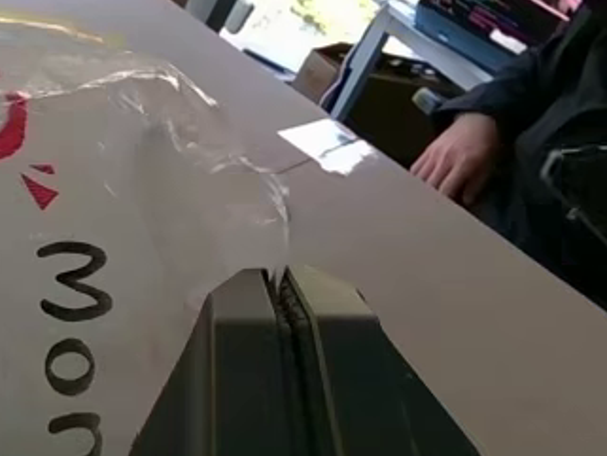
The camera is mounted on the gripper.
Is the point at column 16, row 419 in front of the point at column 112, row 241, as seen from the camera?
yes
How far from the camera would you say the point at column 530, row 140 is in centimetres? Just the number.
90.8
Find the depth of the point at column 184, row 273. In centimetres, please. Just the number.
10.8
What depth would a depth sensor at the camera report for the point at column 441, row 61 in centimetres? Just the number.
139.9
